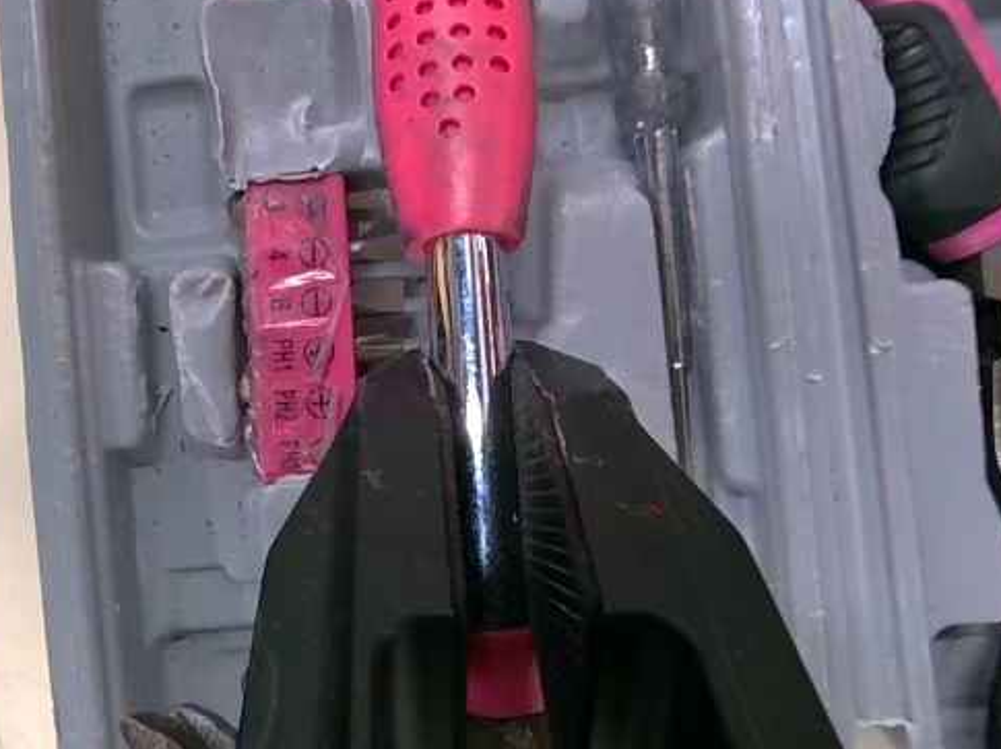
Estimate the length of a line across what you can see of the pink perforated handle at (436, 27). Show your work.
True size ≈ 2.2 cm
Edge pixels: (374, 28), (530, 26)
Size in the image = √((530 - 374)² + (28 - 26)²) = 156 px
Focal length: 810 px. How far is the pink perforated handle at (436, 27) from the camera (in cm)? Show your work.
Distance from the camera = focal length × true size / size in the image = 810 × 2.2 / 156 = 11.4 cm
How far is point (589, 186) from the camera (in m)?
0.127
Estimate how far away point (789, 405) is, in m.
0.118
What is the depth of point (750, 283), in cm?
12.0
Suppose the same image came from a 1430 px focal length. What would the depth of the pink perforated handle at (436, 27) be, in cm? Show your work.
Distance from the camera = focal length × true size / size in the image = 1430 × 2.2 / 156 = 20.2 cm
